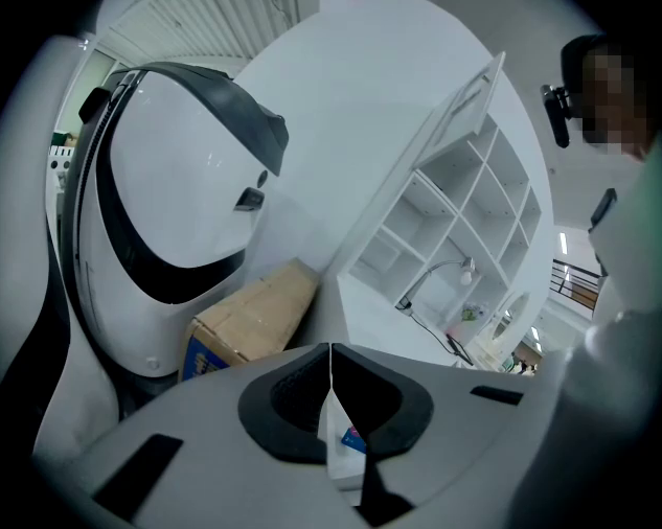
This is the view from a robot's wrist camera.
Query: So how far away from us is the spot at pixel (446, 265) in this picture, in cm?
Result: approximately 86.5 cm
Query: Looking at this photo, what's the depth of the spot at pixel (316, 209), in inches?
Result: approximately 30.1 in
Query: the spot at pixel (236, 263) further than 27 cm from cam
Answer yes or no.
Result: yes
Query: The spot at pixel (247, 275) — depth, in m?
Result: approximately 0.837 m
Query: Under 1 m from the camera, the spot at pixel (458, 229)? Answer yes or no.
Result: yes
